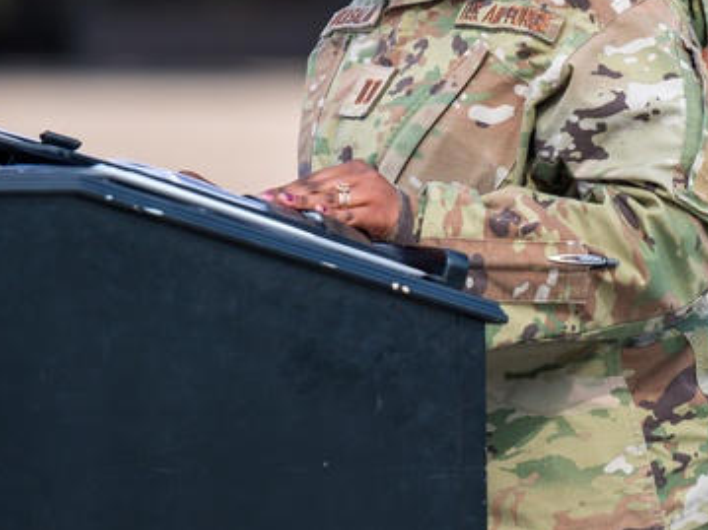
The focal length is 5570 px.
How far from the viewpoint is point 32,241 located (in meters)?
4.45

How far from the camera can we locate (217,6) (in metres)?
30.3

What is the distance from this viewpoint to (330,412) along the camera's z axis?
4.69 meters

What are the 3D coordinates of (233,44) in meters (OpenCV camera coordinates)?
(-0.66, -1.20, 30.32)

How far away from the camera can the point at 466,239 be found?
5172mm

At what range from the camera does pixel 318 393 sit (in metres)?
4.68

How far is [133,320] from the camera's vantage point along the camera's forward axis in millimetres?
4533

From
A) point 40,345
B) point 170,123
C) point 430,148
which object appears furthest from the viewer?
point 170,123

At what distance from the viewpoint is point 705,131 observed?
551cm

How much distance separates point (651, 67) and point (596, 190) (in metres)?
0.15

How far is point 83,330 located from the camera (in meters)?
4.50

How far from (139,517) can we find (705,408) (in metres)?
1.31

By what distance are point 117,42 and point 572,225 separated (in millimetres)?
25158

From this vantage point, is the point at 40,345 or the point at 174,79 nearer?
the point at 40,345

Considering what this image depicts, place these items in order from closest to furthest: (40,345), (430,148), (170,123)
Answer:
(40,345)
(430,148)
(170,123)

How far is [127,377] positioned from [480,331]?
436 millimetres

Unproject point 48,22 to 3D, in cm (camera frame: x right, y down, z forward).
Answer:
(-178, -141, 3233)

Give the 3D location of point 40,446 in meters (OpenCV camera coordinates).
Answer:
(-0.25, 0.15, 4.48)

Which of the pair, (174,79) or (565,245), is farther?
(174,79)

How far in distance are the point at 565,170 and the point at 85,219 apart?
45.8 inches

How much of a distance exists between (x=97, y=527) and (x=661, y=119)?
3.53ft

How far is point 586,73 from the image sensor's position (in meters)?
5.45

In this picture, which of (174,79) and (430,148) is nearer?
(430,148)
